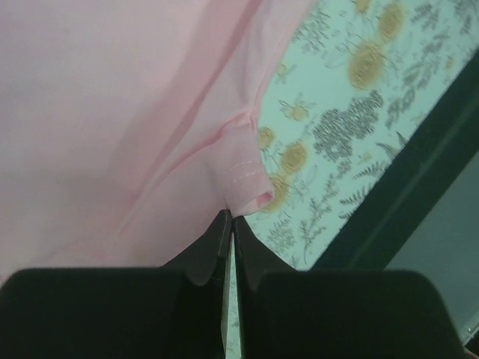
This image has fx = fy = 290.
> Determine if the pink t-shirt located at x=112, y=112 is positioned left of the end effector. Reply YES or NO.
YES.
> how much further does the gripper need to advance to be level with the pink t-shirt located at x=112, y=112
0.086 m.
